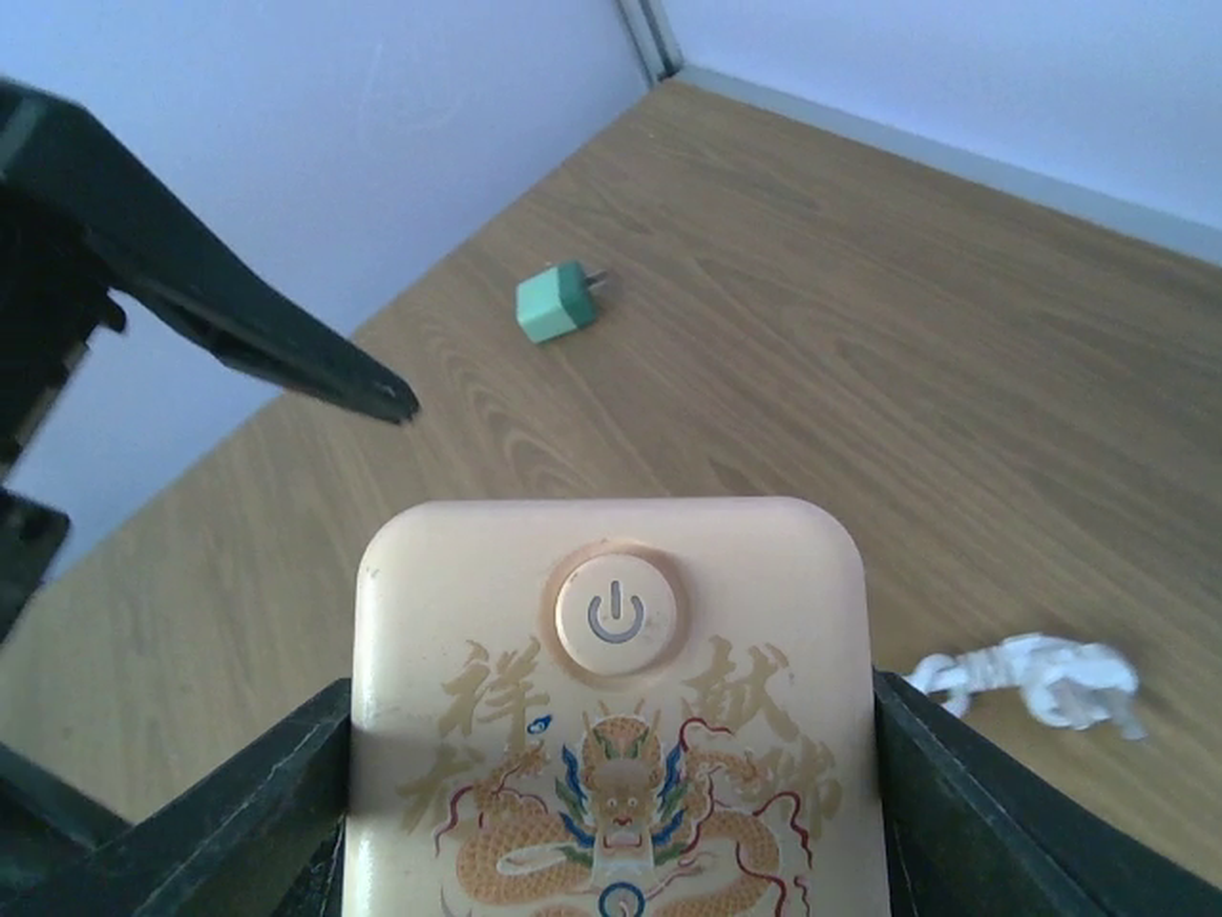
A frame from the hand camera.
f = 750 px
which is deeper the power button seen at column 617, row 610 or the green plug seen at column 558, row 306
The green plug sits farther back.

